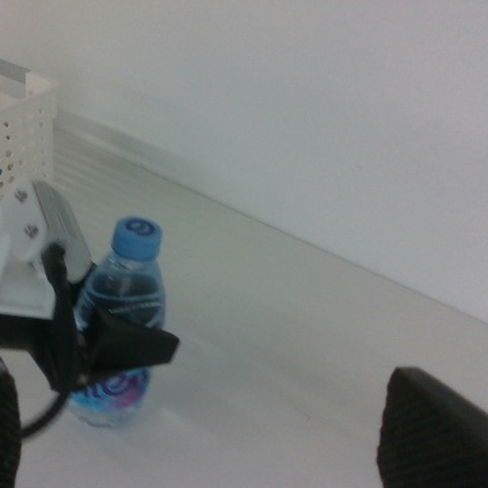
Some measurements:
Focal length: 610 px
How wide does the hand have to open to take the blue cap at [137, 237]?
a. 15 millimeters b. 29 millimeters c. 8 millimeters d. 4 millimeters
b.
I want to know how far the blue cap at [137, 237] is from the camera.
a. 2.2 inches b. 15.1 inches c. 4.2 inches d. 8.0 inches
b.
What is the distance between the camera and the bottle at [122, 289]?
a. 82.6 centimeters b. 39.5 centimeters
b.
